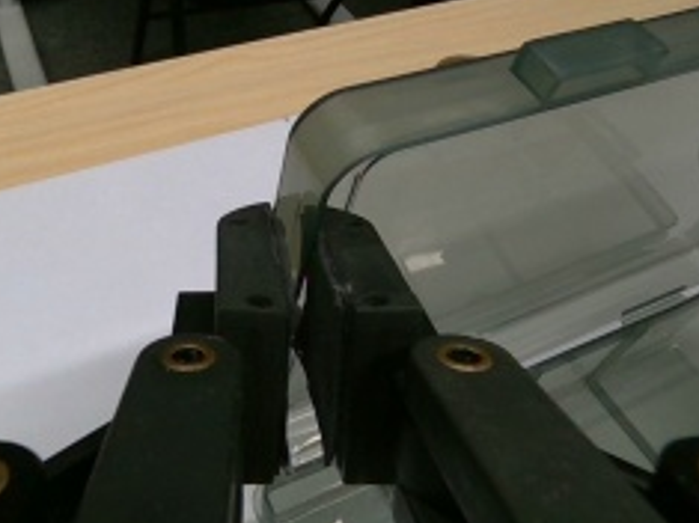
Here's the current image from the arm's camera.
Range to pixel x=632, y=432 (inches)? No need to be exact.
Pixel x=632, y=432 sits about 10 inches away.

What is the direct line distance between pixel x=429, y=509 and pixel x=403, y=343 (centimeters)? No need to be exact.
About 2 centimeters.

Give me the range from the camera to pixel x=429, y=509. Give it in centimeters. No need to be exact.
Roughly 8 centimeters from the viewpoint.

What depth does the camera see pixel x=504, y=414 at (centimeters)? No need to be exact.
It's about 7 centimeters away.

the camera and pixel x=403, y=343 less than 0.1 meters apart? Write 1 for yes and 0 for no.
1

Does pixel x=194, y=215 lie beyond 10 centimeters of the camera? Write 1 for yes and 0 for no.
1

